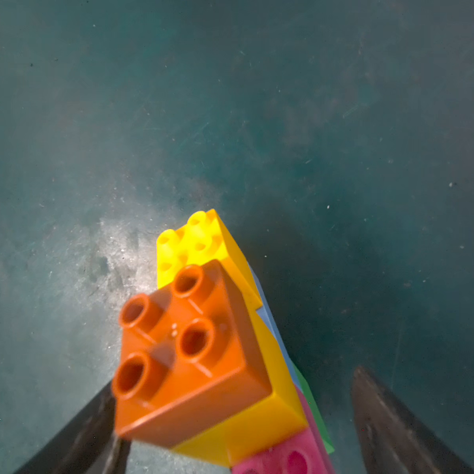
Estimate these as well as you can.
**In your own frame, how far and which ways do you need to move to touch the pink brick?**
1.9 cm right / 0.9 cm down / 1.6 cm back

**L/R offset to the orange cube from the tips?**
1.4 cm left

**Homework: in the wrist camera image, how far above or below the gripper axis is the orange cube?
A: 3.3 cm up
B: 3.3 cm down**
A

